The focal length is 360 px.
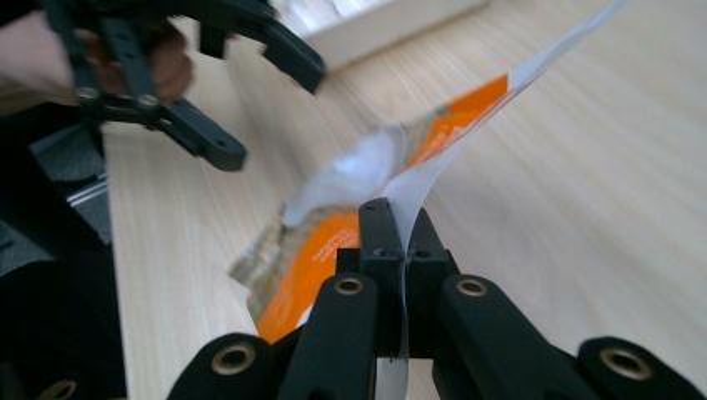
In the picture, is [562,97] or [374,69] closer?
[562,97]

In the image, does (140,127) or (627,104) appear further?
(140,127)

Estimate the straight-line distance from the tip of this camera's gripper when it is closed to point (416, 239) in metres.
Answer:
0.03

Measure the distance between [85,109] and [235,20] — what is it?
0.09 metres

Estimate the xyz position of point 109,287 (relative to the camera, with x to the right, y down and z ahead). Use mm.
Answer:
(-229, 83, 338)

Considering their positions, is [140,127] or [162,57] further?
[140,127]

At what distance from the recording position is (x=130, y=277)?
0.26m

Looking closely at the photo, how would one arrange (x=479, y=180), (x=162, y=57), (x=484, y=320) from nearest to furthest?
(x=484, y=320), (x=162, y=57), (x=479, y=180)

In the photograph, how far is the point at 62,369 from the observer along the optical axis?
293 millimetres

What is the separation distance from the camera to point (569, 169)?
0.785 feet

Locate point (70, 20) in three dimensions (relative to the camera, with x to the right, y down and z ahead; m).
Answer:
(-0.130, -0.083, 0.166)

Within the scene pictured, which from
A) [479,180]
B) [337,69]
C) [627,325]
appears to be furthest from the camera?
[337,69]

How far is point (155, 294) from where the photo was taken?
246 mm

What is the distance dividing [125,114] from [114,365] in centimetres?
24.6

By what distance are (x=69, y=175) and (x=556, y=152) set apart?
60.88 inches

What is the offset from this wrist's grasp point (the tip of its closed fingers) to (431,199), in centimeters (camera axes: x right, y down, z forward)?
(4.4, -0.7, 13.4)

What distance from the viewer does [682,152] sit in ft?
0.76

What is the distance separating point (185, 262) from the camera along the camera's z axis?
25.5cm

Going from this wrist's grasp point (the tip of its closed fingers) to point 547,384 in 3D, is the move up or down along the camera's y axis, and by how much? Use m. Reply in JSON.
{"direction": "down", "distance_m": 0.018}

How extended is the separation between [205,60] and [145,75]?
239 millimetres

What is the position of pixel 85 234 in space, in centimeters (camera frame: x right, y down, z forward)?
(-36.2, 4.7, 48.8)

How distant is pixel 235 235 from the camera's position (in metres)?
0.26

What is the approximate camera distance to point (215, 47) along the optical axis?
0.21m

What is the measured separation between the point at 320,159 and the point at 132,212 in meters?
0.16

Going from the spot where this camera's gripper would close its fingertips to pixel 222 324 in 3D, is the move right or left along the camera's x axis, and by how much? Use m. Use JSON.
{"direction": "left", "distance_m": 0.090}

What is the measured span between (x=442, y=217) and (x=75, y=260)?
0.37 meters

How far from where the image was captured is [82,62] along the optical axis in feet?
0.52
